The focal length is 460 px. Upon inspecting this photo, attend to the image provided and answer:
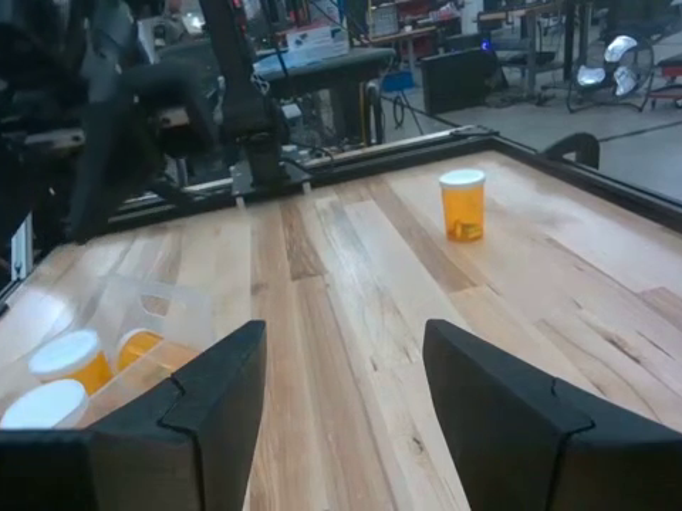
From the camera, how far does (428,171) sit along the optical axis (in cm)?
73.1

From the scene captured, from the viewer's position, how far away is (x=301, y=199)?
706 mm

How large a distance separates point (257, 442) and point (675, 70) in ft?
14.69

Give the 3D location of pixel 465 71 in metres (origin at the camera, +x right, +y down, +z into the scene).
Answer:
(1.059, -1.580, 4.065)

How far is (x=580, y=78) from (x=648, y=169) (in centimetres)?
143.7

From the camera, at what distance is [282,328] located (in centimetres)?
40.7

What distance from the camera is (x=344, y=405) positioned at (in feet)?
1.03

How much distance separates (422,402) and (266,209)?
1.482 ft

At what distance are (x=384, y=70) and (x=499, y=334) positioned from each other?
1025 mm

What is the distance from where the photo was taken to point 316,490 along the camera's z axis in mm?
259

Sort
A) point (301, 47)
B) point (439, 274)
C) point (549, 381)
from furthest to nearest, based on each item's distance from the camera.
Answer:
point (301, 47) > point (439, 274) > point (549, 381)

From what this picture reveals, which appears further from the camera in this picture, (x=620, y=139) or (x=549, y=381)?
(x=620, y=139)

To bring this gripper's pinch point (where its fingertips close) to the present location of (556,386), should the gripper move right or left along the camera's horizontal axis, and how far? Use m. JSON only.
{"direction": "right", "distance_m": 0.032}

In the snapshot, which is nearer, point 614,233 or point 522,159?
point 614,233

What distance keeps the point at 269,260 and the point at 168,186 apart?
0.945 ft

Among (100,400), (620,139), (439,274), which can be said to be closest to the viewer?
(100,400)

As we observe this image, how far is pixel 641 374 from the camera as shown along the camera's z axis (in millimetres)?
304

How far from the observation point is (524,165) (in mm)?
682

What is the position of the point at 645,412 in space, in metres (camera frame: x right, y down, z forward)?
(0.175, 0.091, 0.278)

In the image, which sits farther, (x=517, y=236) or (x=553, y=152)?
(x=553, y=152)

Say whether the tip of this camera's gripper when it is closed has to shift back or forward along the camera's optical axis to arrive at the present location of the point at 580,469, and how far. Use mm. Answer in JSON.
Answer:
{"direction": "back", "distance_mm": 52}

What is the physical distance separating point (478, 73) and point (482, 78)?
0.07 m

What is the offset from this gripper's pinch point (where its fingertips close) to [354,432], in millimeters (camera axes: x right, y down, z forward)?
(7, 93, 184)

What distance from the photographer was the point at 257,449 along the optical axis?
290 millimetres

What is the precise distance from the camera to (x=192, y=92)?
0.853ft

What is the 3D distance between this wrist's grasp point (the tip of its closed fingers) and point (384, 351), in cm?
25.8

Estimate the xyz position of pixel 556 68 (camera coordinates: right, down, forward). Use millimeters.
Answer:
(1816, -1586, 4066)
